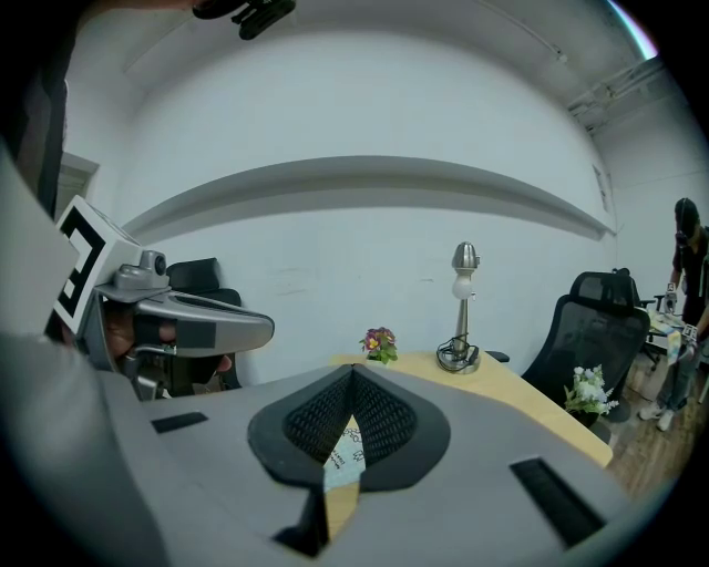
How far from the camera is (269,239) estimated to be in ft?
2.374

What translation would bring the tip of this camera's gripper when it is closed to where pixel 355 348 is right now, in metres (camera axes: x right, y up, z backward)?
(0.012, -0.266, -0.668)

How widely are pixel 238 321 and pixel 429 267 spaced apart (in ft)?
2.579

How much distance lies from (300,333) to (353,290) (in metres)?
0.331

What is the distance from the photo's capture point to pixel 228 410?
4.3 cm

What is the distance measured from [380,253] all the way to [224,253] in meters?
0.780

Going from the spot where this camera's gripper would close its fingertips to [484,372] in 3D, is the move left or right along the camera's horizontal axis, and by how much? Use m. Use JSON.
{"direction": "right", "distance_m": 0.421}

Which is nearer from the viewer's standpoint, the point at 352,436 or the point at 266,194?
the point at 352,436

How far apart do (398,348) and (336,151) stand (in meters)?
0.908

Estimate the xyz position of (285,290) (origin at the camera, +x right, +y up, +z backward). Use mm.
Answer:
(-320, -40, -745)

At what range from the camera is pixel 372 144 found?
54.1cm

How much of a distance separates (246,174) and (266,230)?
0.880ft

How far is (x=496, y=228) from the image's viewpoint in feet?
2.433

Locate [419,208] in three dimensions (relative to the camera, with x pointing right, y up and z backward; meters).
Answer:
(0.310, 0.349, -0.727)

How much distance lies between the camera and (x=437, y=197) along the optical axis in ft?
2.372

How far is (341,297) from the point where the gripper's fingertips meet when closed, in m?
0.649

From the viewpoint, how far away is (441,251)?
2.448 feet

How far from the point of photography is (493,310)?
779 millimetres

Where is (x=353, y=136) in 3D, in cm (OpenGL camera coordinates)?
(0.0, 57.4, -53.6)

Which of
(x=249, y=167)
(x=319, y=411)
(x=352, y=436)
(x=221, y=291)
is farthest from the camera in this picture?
(x=221, y=291)

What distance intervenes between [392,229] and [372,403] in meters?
0.742

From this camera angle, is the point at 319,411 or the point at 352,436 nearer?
the point at 319,411

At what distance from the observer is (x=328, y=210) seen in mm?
719

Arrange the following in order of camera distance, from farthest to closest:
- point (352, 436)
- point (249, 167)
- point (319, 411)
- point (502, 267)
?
point (502, 267) → point (249, 167) → point (352, 436) → point (319, 411)

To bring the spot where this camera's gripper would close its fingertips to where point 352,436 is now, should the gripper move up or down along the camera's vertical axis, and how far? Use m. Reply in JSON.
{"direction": "down", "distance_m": 0.194}

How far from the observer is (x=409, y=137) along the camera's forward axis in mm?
541

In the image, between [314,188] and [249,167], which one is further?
[314,188]
